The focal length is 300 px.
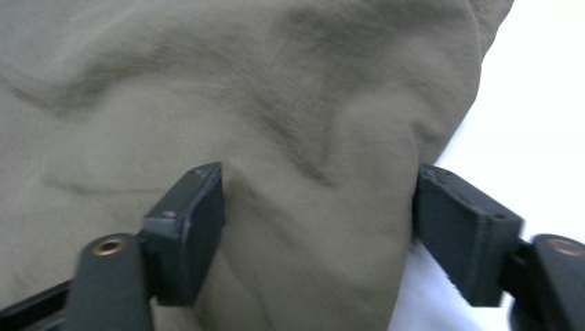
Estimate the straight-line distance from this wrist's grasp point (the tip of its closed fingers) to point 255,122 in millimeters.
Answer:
33

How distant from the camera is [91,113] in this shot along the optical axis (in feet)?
0.459

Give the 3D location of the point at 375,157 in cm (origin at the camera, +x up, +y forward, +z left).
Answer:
(0.2, 9.6, -2.7)

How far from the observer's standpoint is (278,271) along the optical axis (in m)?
0.094

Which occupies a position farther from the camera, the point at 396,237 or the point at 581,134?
the point at 581,134

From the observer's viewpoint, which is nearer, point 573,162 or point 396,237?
point 396,237

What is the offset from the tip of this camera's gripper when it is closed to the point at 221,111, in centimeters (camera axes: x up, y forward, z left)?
(2.8, 0.9, 3.7)

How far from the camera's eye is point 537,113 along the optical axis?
0.129 meters

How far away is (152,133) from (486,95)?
0.147 m

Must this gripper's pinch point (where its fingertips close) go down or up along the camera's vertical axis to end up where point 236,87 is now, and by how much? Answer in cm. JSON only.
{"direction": "up", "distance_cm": 3.8}

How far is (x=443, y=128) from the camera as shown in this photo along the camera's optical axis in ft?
0.336

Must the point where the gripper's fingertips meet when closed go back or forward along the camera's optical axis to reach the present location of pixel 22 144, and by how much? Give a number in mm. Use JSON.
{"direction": "forward", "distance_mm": 35}

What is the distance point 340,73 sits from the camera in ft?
0.361

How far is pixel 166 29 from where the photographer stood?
0.127 meters

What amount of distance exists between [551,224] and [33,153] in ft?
0.742

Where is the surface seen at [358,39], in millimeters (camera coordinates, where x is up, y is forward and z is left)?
(45, 108, -24)

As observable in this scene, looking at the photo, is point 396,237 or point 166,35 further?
point 166,35

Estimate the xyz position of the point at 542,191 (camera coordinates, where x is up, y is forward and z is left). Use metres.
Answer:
(-0.010, 0.119, -0.101)

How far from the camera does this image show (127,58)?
13.5 cm

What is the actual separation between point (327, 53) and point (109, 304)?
0.099 meters

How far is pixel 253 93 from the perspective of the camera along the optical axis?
0.381ft

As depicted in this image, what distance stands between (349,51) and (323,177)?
0.047 meters

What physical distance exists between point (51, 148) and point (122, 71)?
4.8 cm

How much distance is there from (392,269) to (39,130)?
0.171m

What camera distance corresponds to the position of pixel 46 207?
0.404ft
